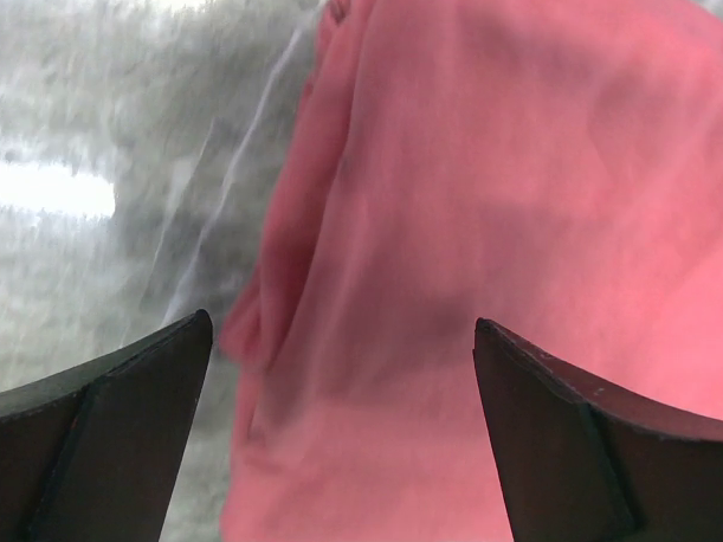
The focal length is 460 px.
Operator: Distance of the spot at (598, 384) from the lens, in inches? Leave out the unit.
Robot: 3.6
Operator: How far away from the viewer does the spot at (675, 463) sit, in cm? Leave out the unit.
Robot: 5.3
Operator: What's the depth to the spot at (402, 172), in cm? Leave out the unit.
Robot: 14.1
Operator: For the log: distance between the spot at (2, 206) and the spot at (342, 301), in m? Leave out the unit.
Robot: 0.103
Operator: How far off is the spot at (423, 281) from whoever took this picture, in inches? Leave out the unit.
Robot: 6.1
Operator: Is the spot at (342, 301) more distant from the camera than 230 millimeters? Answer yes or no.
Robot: No
